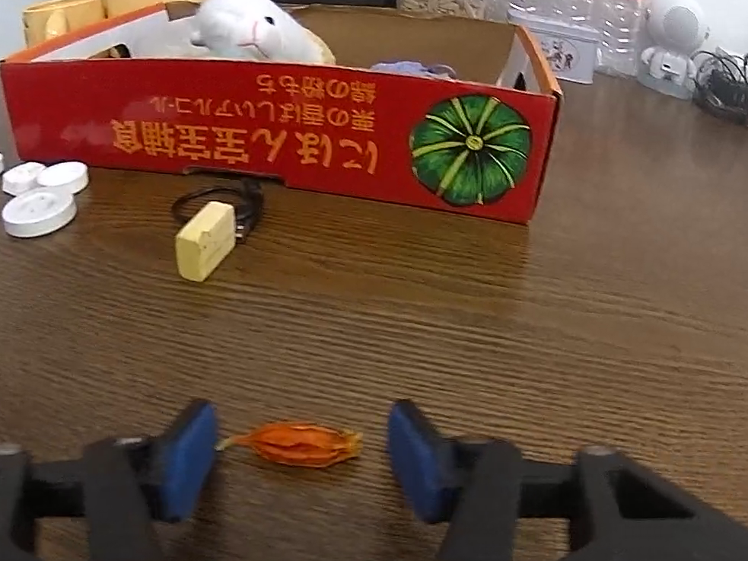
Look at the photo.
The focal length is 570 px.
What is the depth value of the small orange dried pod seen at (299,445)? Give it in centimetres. Close to 16.0 cm.
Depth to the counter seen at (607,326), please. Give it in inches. Roughly 8.3 in.
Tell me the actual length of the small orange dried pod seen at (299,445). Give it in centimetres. I'd put the small orange dried pod seen at (299,445) at 4.0 cm.
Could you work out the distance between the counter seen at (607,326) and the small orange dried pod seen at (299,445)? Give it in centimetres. Straight line: 14.0 cm.
